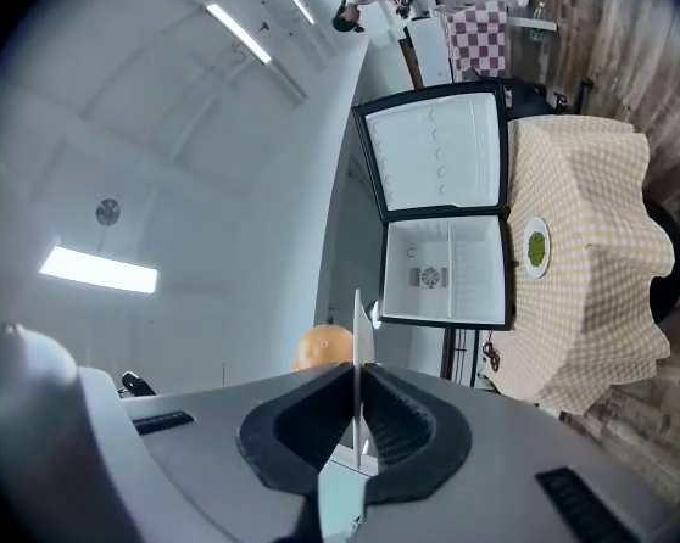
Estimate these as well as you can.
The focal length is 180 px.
- Find the depth of pixel (503, 240). No need to be exact.
- Roughly 487 mm from the viewpoint.
- When you look at this picture and think about how far things are from the camera, which would you say is nearer, pixel (501, 136) or pixel (333, 308)?
- I'd say pixel (501, 136).
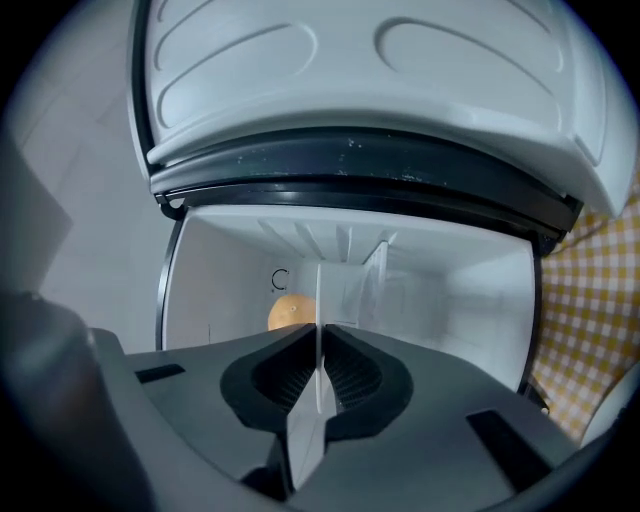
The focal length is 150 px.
- Find the depth of pixel (394, 166). No need to be exact.
- Roughly 69 mm from the viewpoint.
- When you look at this picture and think about how far things are from the camera, which would you say is nearer, pixel (409, 236) or pixel (214, 312)?
- I'd say pixel (409, 236).
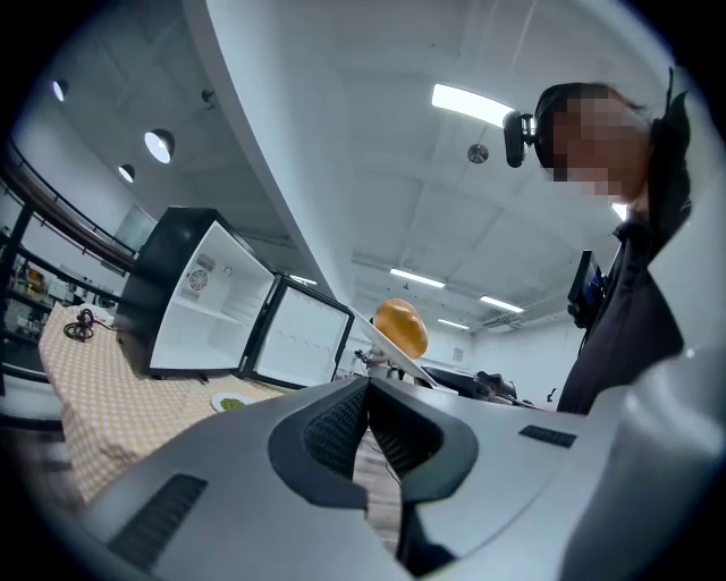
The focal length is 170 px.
- Find the depth of pixel (277, 237). No need to be exact.
- Roughly 4194 mm from the viewpoint.
- When you look at this picture and think about how far things are from the camera, which would you say is nearer, pixel (395, 295) or pixel (343, 336)?
- I'd say pixel (343, 336).
